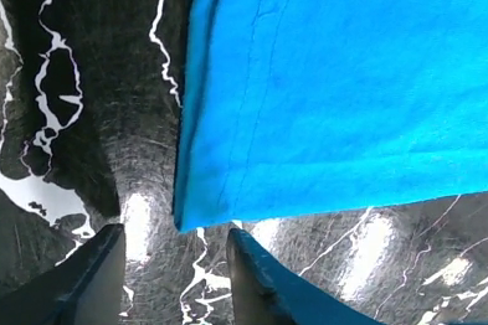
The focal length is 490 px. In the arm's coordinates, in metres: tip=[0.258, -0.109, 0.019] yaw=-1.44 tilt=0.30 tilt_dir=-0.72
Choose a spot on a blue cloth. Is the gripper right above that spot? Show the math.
Blue cloth: at (383, 42)
Spot straight below the gripper: (167, 215)
Error right in the picture: about 0.060 m
Error up in the picture: about 0.056 m
Picture right, in the arm's axes = (cos(yaw), sin(yaw)) = (cos(-1.44), sin(-1.44)) = (0.130, -0.991)
Picture up, in the arm's axes = (-sin(yaw), cos(yaw)) = (0.991, 0.130)
Move = error right * picture right + error up * picture up = 0.060 * (0.130, -0.991) + 0.056 * (0.991, 0.130) = (0.063, -0.052) m
Target = tip + move = (0.258, -0.109) + (0.063, -0.052) = (0.321, -0.161) m
Distance to move = sqrt(0.063^2 + (-0.052)^2) = 0.082 m
Lined up (within 0.02 m)? 0.082 >= 0.02, so no
